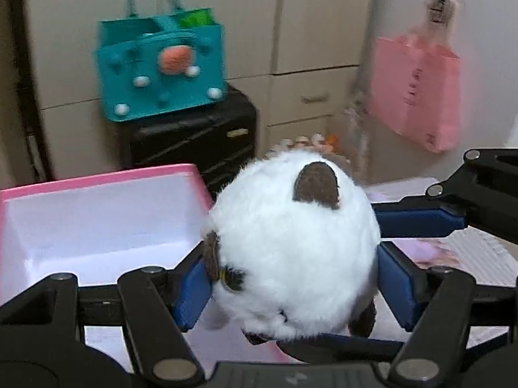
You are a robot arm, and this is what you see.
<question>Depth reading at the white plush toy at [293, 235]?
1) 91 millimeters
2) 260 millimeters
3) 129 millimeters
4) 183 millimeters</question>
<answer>3</answer>
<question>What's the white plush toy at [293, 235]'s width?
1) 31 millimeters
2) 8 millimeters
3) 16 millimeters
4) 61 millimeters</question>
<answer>4</answer>
